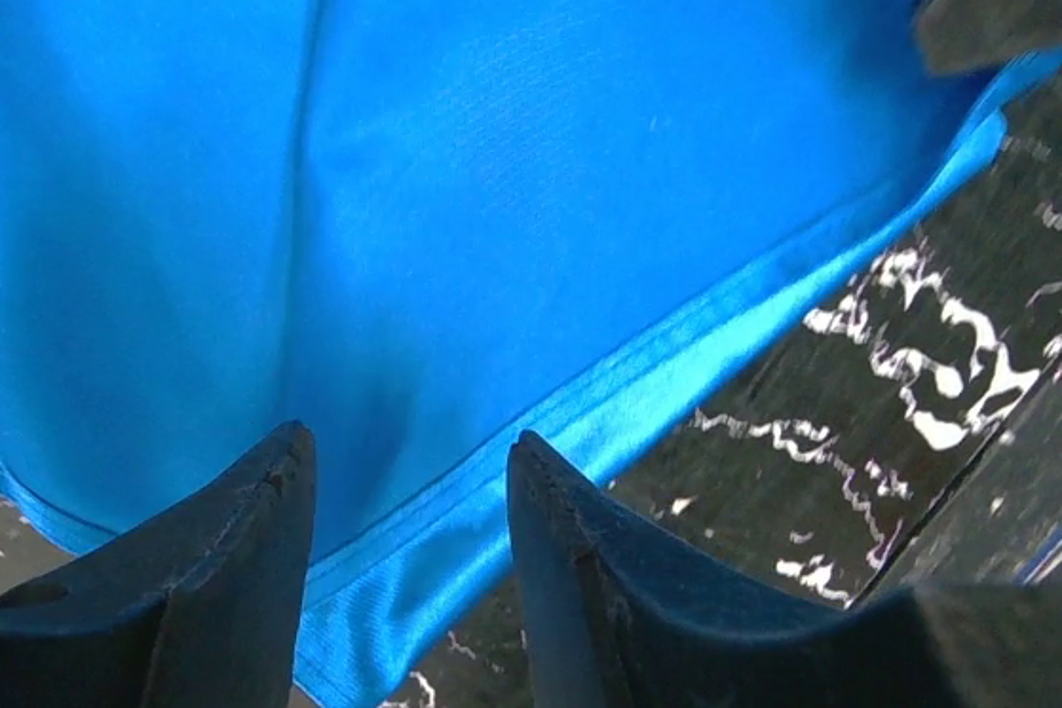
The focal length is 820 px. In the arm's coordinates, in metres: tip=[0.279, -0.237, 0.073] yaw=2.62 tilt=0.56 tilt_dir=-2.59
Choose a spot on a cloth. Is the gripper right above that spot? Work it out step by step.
Cloth: pixel (141, 166)
Spot straight below the gripper: (350, 339)
Error right in the picture ≈ -0.041 m
Error up in the picture ≈ 0.042 m
Picture right, in the arm's axes = (cos(yaw), sin(yaw)) = (cos(2.62), sin(2.62)) = (-0.867, 0.498)
Picture up, in the arm's axes = (-sin(yaw), cos(yaw)) = (-0.498, -0.867)
Move = error right × picture right + error up × picture up = -0.041 × (-0.867, 0.498) + 0.042 × (-0.498, -0.867) = (0.015, -0.057) m
New position = tip + move = (0.279, -0.237) + (0.015, -0.057) = (0.294, -0.294) m
Distance to move = √(0.015² + (-0.057)²) = 0.059 m
Lined up (within 0.02 m)? 0.059 ≥ 0.02, so no
